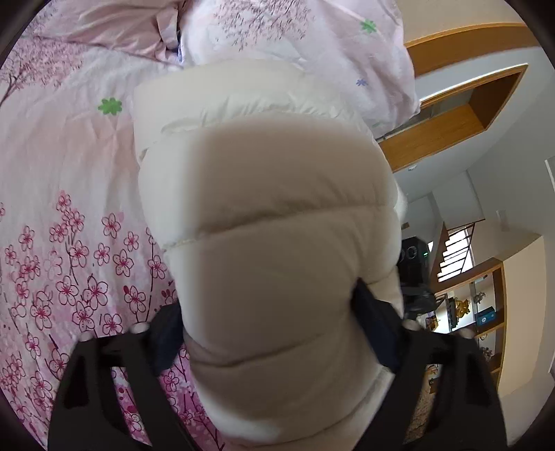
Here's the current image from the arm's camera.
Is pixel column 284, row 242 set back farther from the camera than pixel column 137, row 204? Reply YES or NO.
NO.
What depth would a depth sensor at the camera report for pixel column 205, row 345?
0.076 m.
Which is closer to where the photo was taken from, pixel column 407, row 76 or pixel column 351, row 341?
Pixel column 351, row 341.
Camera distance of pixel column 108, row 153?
0.107 m.
